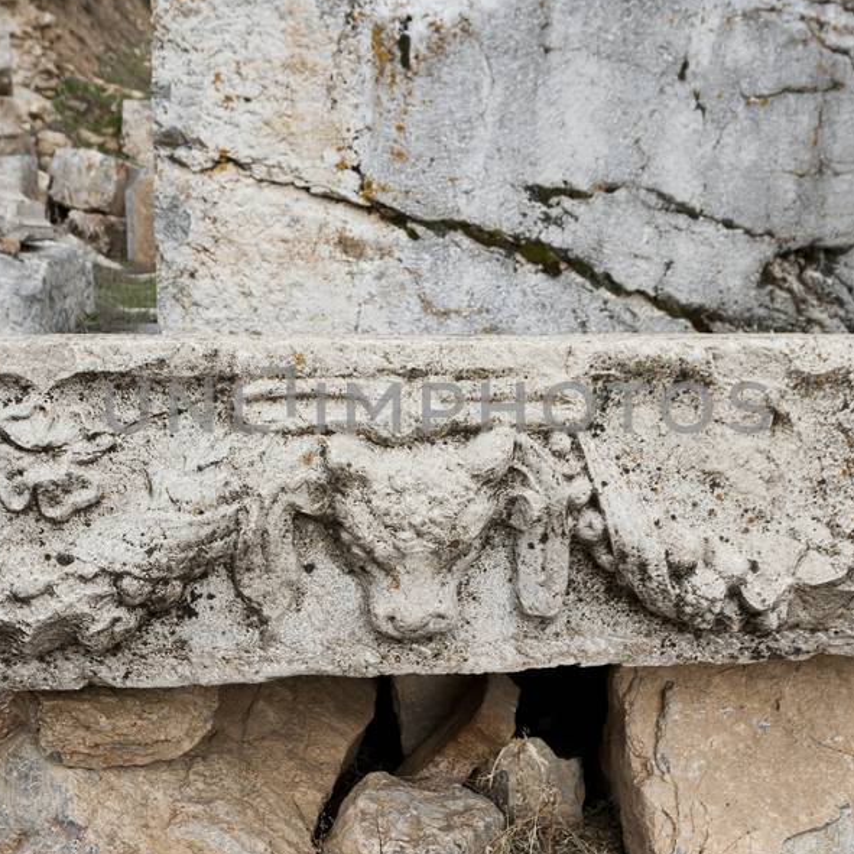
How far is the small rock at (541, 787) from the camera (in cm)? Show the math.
Edges: (487, 783), (584, 782)
True size ≈ 17.8 cm
Size in the image = sqrt((584 - 487)^2 + (783 - 782)^2) = 97 px
Focal length ≈ 1070 px
Depth = focal length * true size / size in the image = 1070 * 17.8 / 97 = 196.4 cm
